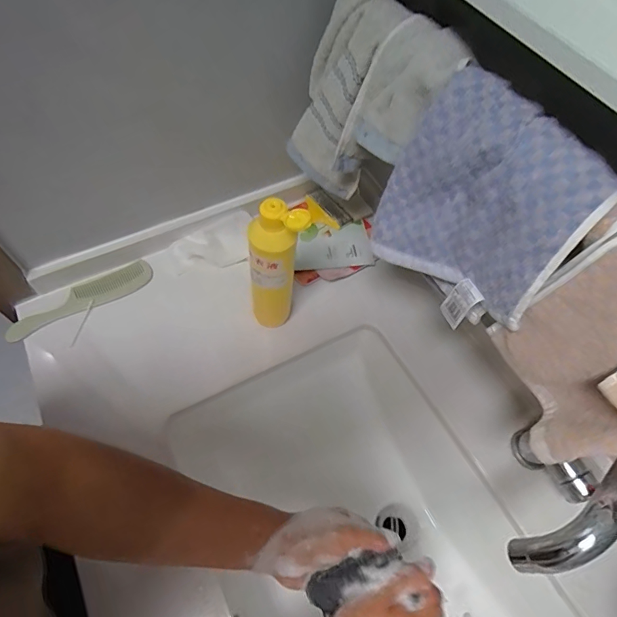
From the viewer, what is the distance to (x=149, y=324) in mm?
631

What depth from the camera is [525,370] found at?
15.08 inches

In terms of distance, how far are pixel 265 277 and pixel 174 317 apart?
22.8cm

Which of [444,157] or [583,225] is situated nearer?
[583,225]

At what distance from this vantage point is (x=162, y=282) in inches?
24.70

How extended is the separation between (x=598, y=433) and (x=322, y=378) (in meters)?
0.408

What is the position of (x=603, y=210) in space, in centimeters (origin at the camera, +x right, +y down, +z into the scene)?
(20.4, -6.8, 29.3)

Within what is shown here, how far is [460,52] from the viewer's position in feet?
1.161

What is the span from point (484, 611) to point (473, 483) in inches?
6.03

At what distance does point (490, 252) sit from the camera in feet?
1.209

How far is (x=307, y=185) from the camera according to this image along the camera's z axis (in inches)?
28.02

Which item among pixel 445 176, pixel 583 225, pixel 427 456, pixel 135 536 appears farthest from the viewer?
pixel 427 456

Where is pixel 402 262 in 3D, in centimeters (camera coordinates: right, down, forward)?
(9.9, -4.9, 44.0)

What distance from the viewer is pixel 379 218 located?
434 mm

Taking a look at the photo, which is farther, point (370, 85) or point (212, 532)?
point (370, 85)

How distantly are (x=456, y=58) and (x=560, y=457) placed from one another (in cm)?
33.8

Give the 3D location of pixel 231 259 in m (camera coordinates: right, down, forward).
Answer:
(-0.121, -0.078, 0.640)

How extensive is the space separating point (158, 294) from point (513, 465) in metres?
0.550

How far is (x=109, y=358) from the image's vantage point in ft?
2.020

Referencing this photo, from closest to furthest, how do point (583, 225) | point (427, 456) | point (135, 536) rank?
point (583, 225)
point (135, 536)
point (427, 456)

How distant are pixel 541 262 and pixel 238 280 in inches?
17.17

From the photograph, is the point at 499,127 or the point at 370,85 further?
the point at 370,85

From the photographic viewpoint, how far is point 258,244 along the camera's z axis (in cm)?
44.3
